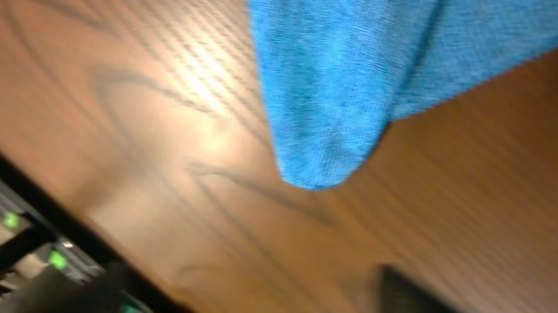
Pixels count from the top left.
Question: The cloth near (366,59) is to the right of the end effector, true?
Answer: yes

Question: How far past the fingertips, in the pointing direction, is the cloth near (366,59)? A rough figure will do. Spell it out.
Answer: eight centimetres

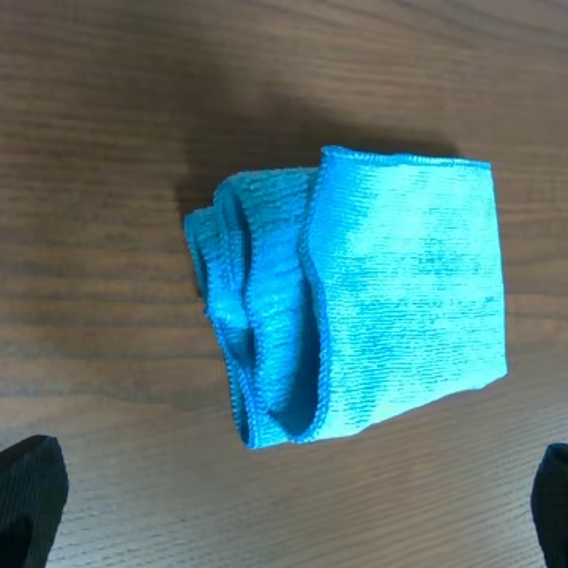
Question: The cloth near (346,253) is to the right of the end effector, true?
Answer: yes

Question: How far past the fingertips, in the pointing direction, is the cloth? A rough figure will do. Spell it out.
Answer: thirteen centimetres

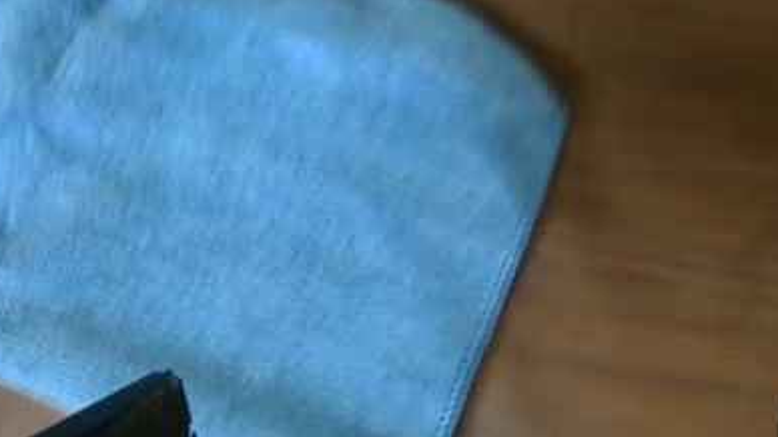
Question: The cloth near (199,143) is to the right of the end effector, true?
Answer: no

Question: How far past the fingertips, in the pointing direction, is the cloth? A rough figure will do. Spell it out.
Answer: twelve centimetres

